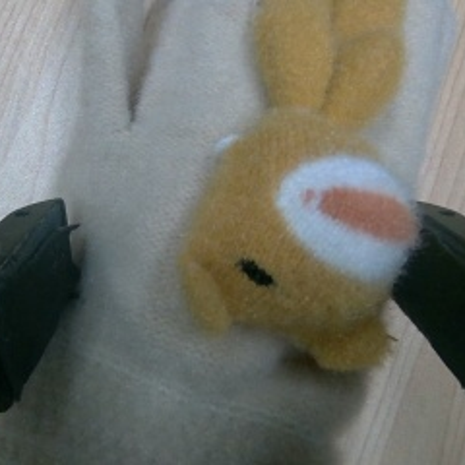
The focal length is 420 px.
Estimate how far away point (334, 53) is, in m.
0.092
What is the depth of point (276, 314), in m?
0.069
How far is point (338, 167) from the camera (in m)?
0.066
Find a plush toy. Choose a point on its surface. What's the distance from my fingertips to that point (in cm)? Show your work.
Where the fingertips would meet: at (218, 214), depth ~ 10.8 cm
Plush toy: at (303, 229), depth ~ 6.4 cm
Ahead = object depth - fingertip depth = 6.4 - 10.8 = -4.4 cm
Right of the fingertips ~ 1.1 cm
Down from the fingertips ~ 0.4 cm
Straight-line distance = sqrt(ahead**2 + right**2 + down**2) = sqrt((-4.4)**2 + 1.1**2 + 0.4**2) = 4.6 cm
